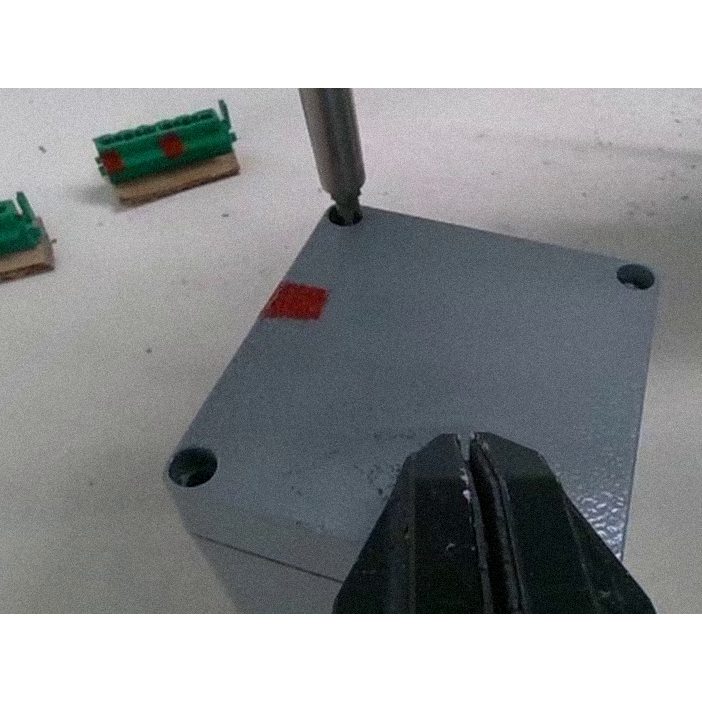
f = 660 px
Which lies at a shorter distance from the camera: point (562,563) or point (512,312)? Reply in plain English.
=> Point (562,563) is nearer the lens.
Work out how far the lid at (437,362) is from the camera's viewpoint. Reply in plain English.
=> The camera is 11.5cm from the lid at (437,362).
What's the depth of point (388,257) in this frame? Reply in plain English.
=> It's about 13.0cm away.
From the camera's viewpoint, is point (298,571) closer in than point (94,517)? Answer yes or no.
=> Yes
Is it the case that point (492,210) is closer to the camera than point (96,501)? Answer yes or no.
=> No
